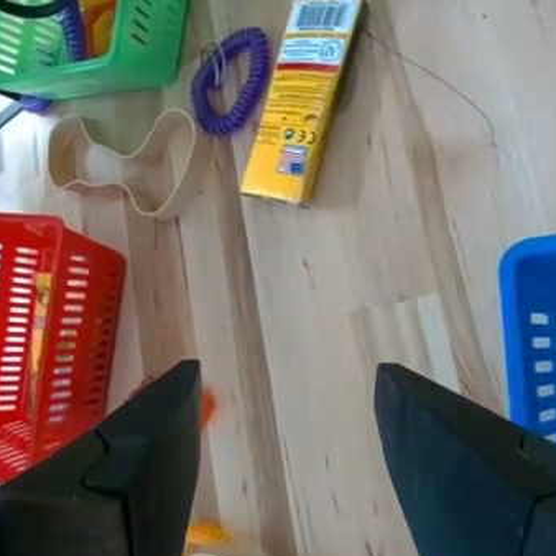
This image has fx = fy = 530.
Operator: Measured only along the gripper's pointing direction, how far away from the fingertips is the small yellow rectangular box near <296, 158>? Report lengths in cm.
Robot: 15.4 centimeters.
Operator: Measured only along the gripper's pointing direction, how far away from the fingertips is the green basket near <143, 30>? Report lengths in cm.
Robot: 21.8 centimeters.
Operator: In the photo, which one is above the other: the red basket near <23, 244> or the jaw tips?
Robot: The red basket near <23, 244>.
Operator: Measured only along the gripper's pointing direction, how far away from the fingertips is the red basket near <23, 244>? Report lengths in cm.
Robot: 25.6 centimeters.
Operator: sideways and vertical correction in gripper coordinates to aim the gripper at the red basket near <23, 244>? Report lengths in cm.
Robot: Left by 15.6 centimeters / down by 3.3 centimeters.
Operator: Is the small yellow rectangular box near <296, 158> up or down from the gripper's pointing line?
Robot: Up.
